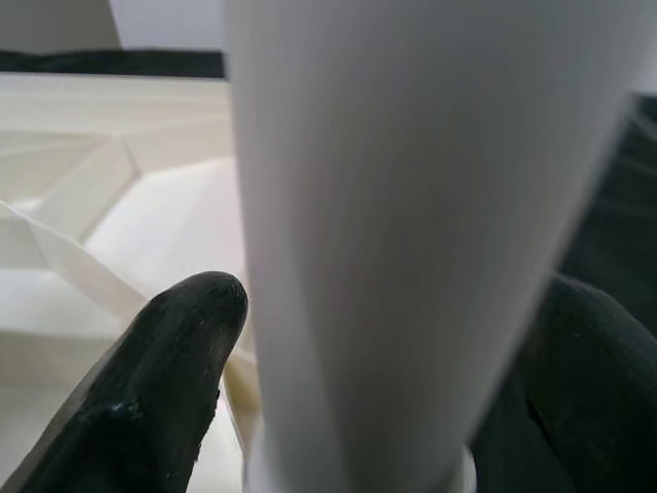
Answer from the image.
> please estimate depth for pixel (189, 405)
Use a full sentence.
Pixel (189, 405) lies at roughly 0.080 metres from the camera.
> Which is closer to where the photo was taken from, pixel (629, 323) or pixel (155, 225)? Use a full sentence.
Pixel (629, 323) and pixel (155, 225) differ in depth, and the closer of them is pixel (629, 323).
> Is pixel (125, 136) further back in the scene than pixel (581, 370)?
Yes.
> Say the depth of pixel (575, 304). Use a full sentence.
The estimated depth of pixel (575, 304) from the camera is 0.065 metres.
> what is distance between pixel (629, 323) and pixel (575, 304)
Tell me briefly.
Straight-line distance, pixel (629, 323) to pixel (575, 304): 0.013 metres.
